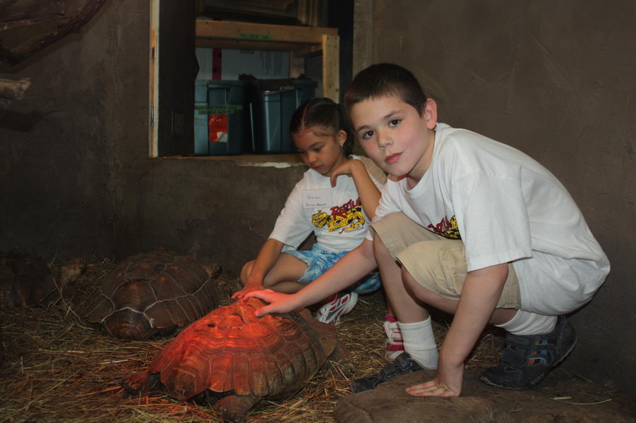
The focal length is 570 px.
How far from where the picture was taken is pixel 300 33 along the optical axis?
7.43 m

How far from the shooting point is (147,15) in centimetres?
512

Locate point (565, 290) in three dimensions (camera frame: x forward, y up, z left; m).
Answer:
(2.45, -0.34, -1.07)

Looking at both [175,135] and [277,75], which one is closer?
[175,135]

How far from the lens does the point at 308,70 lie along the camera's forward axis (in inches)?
391

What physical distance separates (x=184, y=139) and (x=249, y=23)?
2.37m

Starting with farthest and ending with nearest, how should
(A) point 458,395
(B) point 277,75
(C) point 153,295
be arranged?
(B) point 277,75 > (C) point 153,295 > (A) point 458,395

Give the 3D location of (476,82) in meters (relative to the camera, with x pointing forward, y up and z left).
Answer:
(3.45, 0.78, -0.97)

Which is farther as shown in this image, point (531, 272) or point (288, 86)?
point (288, 86)

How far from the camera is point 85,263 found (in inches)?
181

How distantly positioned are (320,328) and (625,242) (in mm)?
1605

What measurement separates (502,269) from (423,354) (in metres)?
0.87

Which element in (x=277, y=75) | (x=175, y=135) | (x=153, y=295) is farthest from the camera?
(x=277, y=75)

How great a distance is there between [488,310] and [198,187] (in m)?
3.28

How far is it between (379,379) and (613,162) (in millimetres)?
1568

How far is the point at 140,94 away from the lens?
203 inches

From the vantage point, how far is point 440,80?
3727 millimetres

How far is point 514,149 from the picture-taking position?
2.54 m

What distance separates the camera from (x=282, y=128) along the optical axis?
8547mm

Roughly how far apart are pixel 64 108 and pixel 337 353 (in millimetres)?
3516

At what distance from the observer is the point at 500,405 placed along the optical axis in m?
2.43

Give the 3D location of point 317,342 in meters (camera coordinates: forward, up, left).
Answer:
(2.99, -0.69, 0.00)

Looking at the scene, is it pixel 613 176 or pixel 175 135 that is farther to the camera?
pixel 175 135
